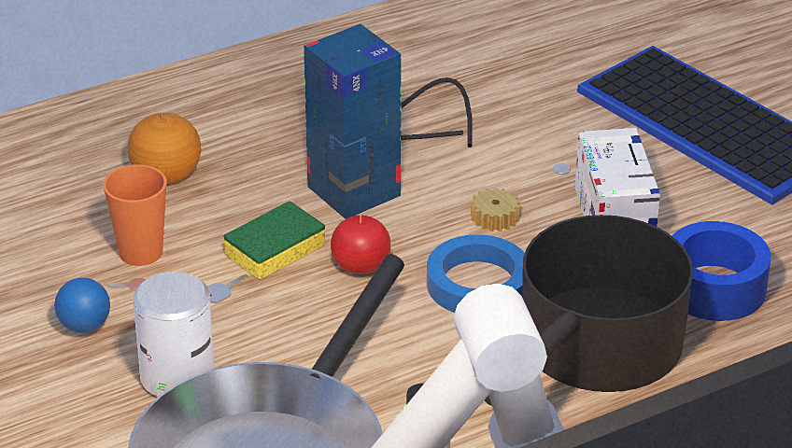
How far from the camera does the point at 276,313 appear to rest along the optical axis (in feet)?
7.531

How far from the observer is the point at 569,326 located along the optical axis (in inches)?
83.91

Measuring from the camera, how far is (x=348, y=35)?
7.785 ft

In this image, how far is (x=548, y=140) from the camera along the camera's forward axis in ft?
8.351

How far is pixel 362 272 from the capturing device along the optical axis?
91.59 inches

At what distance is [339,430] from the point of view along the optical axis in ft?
7.012

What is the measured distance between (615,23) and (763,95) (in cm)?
22.9

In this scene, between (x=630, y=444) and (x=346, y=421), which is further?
(x=346, y=421)

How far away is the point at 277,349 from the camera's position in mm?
2249

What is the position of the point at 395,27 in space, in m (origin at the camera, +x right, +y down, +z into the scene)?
(-0.001, -0.244, 2.739)

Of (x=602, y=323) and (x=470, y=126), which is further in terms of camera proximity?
(x=470, y=126)

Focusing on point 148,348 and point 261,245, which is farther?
point 261,245

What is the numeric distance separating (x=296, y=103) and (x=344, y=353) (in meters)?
0.511

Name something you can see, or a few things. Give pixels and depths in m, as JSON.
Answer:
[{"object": "gear", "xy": [495, 209], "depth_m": 2.406}, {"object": "sponge", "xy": [275, 240], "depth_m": 2.349}]

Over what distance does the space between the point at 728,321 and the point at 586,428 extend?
61.9 cm

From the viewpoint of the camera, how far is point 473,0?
2791 millimetres

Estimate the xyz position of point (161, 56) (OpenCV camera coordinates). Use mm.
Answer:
(-405, -289, 3805)

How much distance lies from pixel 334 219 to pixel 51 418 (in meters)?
0.422
